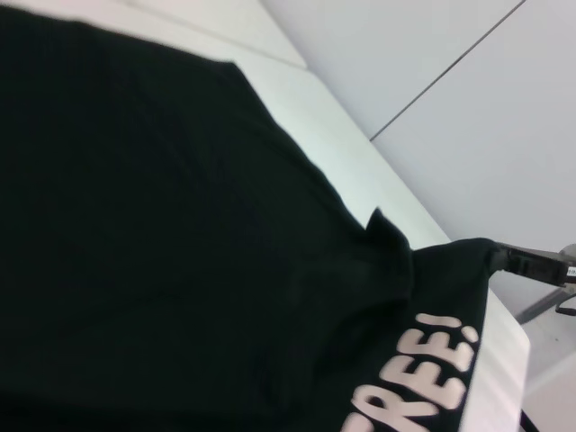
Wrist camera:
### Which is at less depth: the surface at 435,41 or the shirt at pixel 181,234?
the shirt at pixel 181,234

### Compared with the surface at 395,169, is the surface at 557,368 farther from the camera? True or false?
true

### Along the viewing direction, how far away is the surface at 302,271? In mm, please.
around 441 mm

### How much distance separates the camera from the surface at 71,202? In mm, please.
around 317 mm

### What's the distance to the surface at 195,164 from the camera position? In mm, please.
around 437 mm

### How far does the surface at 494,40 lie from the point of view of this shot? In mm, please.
around 906 mm

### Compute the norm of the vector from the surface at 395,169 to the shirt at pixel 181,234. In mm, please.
around 697 mm

